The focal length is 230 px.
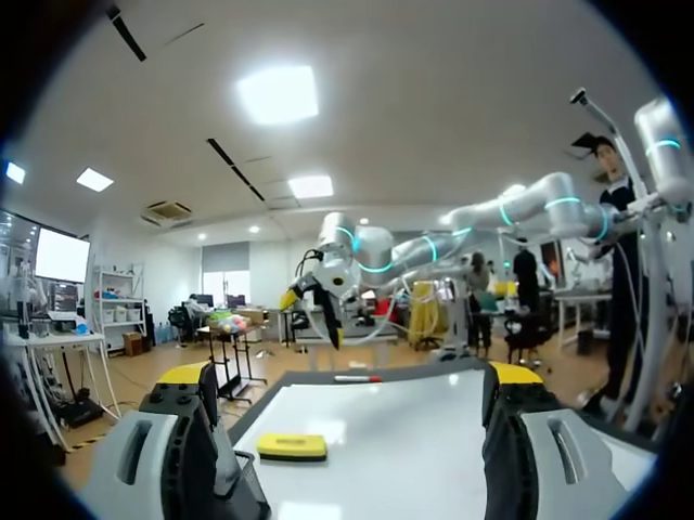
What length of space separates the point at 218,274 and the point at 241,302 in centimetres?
91.8

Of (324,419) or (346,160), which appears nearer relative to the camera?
(324,419)

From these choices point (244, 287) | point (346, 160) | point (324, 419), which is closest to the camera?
point (324, 419)

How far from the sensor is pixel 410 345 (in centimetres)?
402.8

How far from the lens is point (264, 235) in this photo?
4.861m

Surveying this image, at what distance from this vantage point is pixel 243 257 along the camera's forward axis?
16.082ft

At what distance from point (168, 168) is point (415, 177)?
3.371m

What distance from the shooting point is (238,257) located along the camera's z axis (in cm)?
489.3

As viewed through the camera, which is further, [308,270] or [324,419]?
[308,270]

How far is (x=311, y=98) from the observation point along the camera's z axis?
4.853 ft

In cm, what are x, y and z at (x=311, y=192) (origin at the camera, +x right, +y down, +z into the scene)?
(-63.4, -118.2, 339.3)

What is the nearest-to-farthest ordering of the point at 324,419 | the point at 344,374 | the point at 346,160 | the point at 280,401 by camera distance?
the point at 324,419
the point at 280,401
the point at 344,374
the point at 346,160

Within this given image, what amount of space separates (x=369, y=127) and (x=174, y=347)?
197.41 inches

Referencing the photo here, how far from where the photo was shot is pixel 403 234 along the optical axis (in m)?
4.901

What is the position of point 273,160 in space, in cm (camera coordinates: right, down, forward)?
(-94.1, -128.6, 241.7)

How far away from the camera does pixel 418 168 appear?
2.814m

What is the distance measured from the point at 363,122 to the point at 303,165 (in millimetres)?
1012

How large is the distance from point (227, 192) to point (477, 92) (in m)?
3.413

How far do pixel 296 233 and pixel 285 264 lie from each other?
0.743 m

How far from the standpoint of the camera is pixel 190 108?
1250 millimetres

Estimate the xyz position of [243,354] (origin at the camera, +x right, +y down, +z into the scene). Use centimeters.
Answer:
(-175.8, 139.6, 321.9)

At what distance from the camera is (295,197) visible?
3.514 m

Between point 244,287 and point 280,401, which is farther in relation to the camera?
point 244,287
